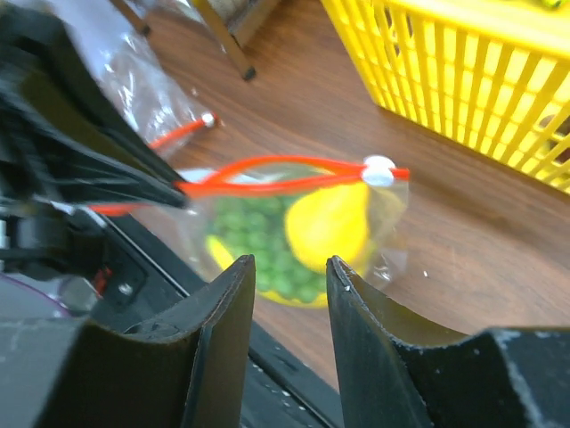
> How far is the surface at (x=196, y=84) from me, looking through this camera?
I'd estimate 0.559 m.
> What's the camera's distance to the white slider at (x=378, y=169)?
Around 0.178 m.
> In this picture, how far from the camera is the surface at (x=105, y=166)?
That's 0.209 m.
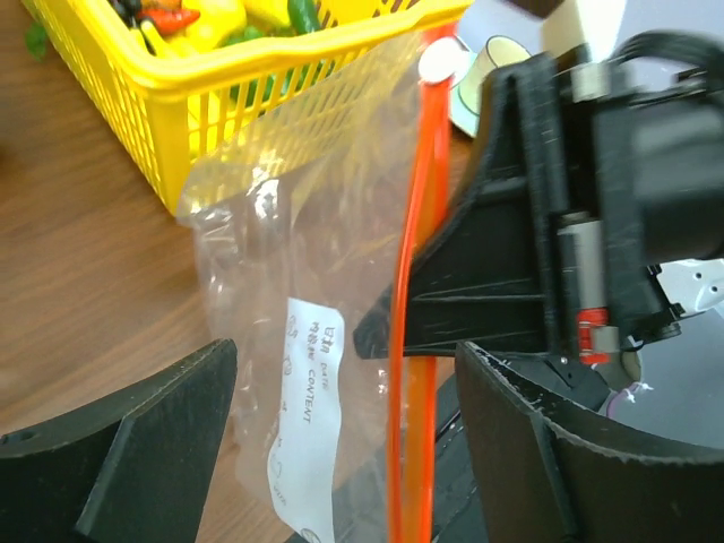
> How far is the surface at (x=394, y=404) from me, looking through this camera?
I'd estimate 0.180 m.
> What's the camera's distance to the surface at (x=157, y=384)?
Around 0.099 m.
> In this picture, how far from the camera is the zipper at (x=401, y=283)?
That's 0.168 m.
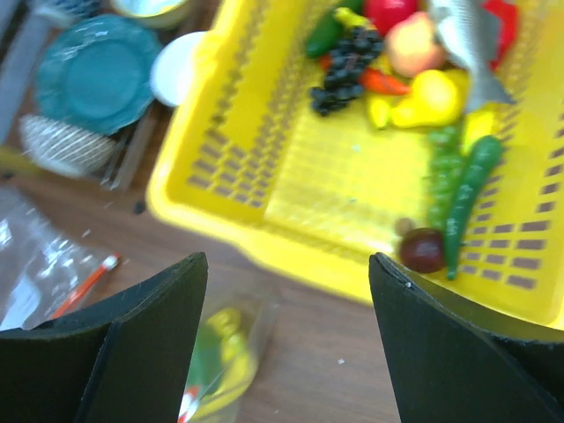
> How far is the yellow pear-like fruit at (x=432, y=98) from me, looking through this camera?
I'd estimate 0.433 m.
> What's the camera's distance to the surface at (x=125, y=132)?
Around 0.494 m.
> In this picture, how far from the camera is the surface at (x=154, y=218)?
That's 0.534 m.
